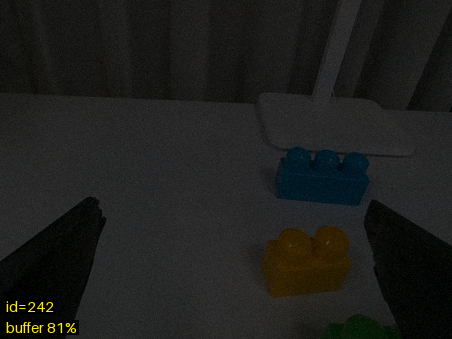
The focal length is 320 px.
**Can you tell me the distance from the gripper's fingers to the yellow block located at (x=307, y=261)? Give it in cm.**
18.4

